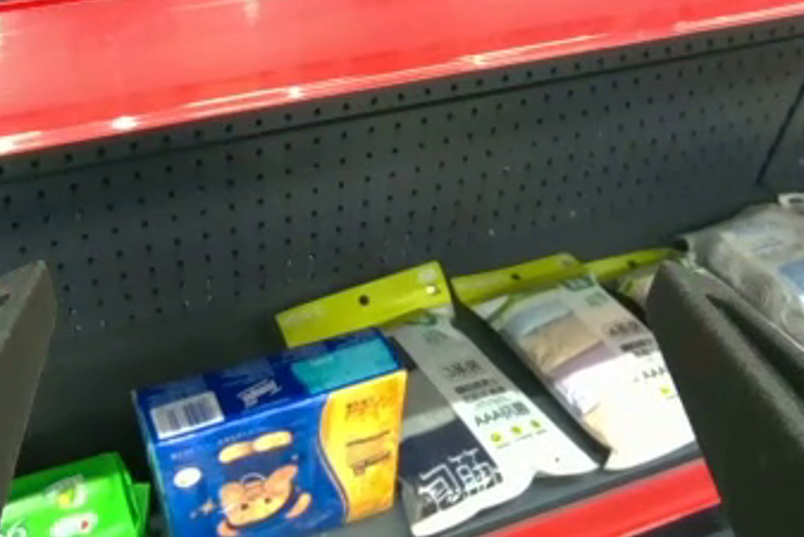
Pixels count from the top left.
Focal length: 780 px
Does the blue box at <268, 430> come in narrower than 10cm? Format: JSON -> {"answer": false}
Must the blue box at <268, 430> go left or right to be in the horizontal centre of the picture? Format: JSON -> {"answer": "right"}
